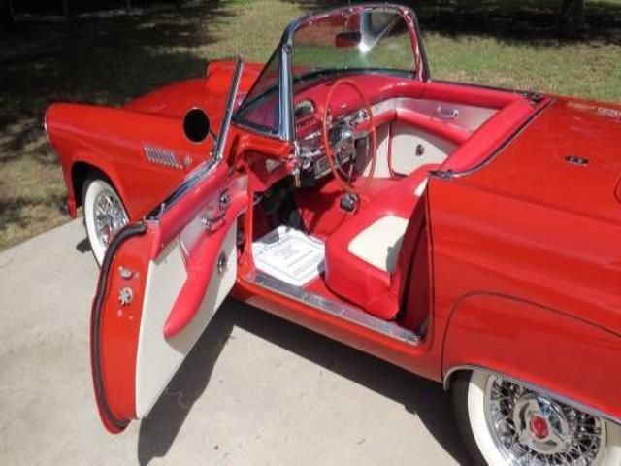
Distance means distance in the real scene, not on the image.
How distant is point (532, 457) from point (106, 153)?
2.42m

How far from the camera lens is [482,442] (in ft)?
7.76

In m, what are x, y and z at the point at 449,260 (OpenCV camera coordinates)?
(0.44, 0.09, 2.09)

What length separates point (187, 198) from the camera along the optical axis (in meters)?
2.40

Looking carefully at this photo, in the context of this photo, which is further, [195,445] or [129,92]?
[129,92]

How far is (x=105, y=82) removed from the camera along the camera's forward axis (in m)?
8.11

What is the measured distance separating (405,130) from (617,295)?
218 cm

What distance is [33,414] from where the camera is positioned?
9.50 ft

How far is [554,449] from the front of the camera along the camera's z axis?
2.22m

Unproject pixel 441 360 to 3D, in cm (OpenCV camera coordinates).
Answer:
(45, 44, 226)

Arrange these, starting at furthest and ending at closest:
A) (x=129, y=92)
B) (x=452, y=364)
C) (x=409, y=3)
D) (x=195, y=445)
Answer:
(x=409, y=3), (x=129, y=92), (x=195, y=445), (x=452, y=364)

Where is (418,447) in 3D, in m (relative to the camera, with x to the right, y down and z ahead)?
(0.43, 0.85, 2.61)

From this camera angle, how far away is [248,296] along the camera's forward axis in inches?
116

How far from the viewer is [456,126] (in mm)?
3576

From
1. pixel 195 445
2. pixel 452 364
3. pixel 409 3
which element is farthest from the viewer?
pixel 409 3

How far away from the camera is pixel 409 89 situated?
12.0 ft

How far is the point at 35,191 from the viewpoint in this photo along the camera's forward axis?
511 centimetres

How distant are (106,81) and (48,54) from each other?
2079 millimetres

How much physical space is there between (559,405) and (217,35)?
402 inches

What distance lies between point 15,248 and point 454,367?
3.18 m

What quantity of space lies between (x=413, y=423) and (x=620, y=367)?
111cm
